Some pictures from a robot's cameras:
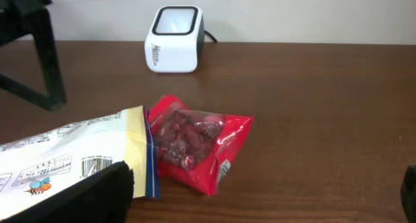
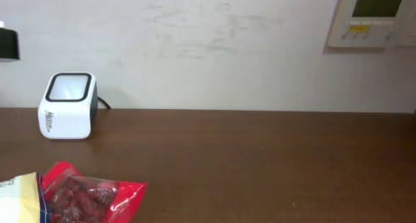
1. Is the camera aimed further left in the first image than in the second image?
yes
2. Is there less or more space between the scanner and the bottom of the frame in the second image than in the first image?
less
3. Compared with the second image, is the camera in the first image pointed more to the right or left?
left
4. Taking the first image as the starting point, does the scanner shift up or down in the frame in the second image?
down
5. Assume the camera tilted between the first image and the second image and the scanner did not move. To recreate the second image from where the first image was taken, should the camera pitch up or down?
up
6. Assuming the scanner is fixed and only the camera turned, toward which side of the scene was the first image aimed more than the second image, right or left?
left
